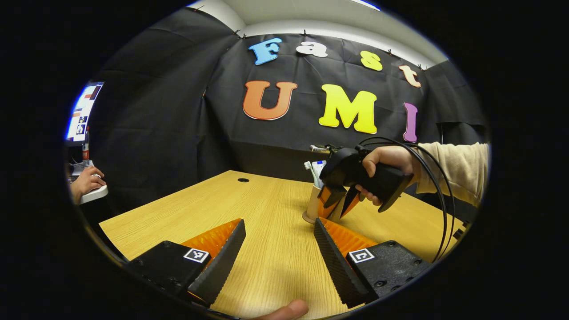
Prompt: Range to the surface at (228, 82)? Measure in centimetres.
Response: 68 centimetres, roughly.

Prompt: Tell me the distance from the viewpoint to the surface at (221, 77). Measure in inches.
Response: The depth is 26 inches.

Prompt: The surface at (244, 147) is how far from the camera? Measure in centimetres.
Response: The depth is 72 centimetres.

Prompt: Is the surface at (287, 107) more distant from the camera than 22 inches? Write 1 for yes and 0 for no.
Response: 1

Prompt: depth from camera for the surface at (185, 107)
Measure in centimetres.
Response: Roughly 56 centimetres from the viewpoint.

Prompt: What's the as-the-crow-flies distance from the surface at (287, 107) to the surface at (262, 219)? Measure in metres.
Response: roughly 0.64 metres

